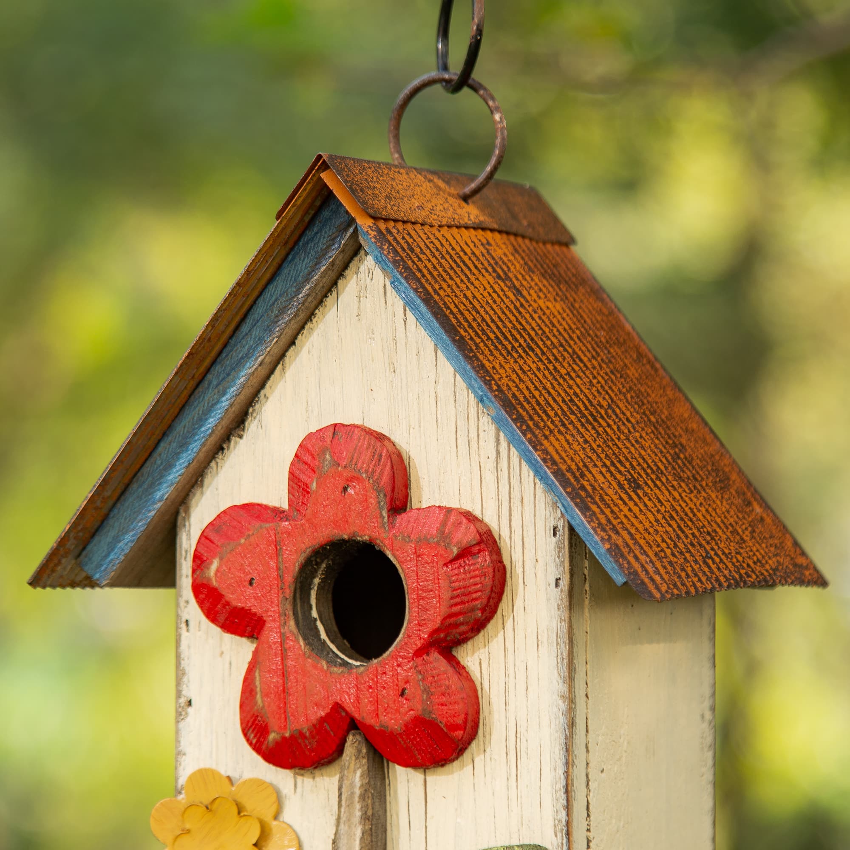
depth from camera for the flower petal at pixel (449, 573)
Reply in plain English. From the lens, the flower petal at pixel (449, 573) is about 48.5 centimeters away.
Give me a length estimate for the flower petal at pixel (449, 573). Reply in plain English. The longest measurement of the flower petal at pixel (449, 573) is around 4.1 centimeters.
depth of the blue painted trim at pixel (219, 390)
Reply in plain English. The camera is separated from the blue painted trim at pixel (219, 390) by 53.8 centimeters.
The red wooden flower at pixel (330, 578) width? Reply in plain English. Side to side, the width of the red wooden flower at pixel (330, 578) is about 10.4 centimeters.
